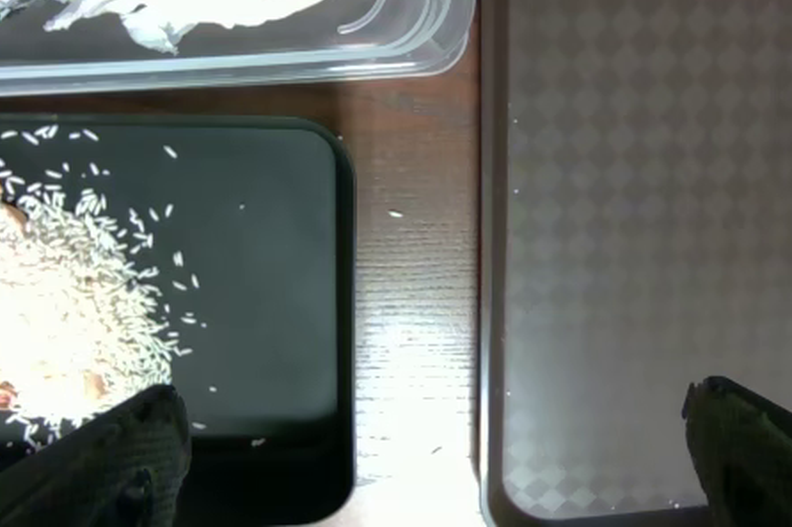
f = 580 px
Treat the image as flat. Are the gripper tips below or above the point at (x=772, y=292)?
Below.
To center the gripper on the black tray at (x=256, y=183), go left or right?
Left.
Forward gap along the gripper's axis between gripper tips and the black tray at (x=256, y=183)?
16.8 centimeters.
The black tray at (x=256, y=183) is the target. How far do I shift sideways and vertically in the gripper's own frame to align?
Left by 7.9 centimeters and down by 3.2 centimeters.
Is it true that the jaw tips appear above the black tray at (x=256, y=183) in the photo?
No.
